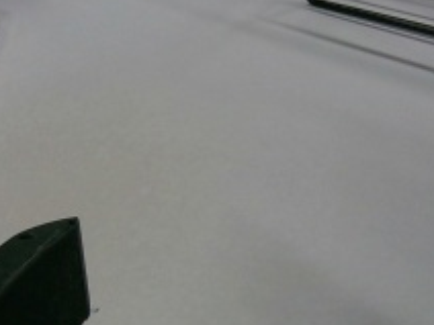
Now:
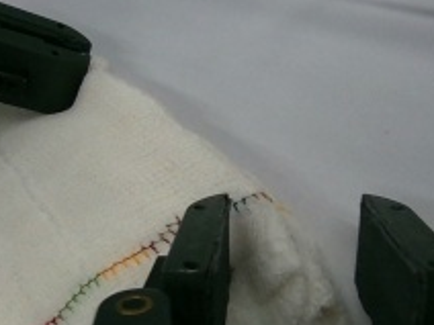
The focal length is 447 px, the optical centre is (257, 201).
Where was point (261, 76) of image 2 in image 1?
[207, 53]
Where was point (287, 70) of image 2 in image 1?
[222, 52]
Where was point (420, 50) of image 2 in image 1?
[293, 48]
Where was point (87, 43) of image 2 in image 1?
moved
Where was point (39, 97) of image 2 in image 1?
moved
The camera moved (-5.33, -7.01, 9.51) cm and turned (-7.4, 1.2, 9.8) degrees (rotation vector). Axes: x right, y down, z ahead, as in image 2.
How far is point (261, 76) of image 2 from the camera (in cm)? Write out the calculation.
Same point in image 1: (207, 53)
Lens distortion: small
Without the rotation = (207, 53) rotated by (7.4, -1.2, -9.8) degrees = (164, -2)
Shift in x = 164 - 261 = -97 px
Pixels from centre = 164 - 257 = -93 px
Depth = (focal length * move right - pixels from centre * move ahead) / shift = (447 * (-5.33) - (-93) * 9.51) / (-97) = (-2382.51 - (-884.43)) / (-97) = -1498.08 / (-97) = 15.4 cm
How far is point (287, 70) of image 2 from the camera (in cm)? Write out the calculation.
Same point in image 1: (222, 52)
Lens distortion: small
Without the rotation = (222, 52) rotated by (7.4, -1.2, -9.8) degrees = (179, -6)
Shift in x = 179 - 287 = -108 px
Pixels from centre = 179 - 257 = -78 px
Depth = (focal length * move right - pixels from centre * move ahead) / shift = (447 * (-5.33) - (-78) * 9.51) / (-108) = (-2382.51 - (-741.78)) / (-108) = -1640.73 / (-108) = 15.2 cm
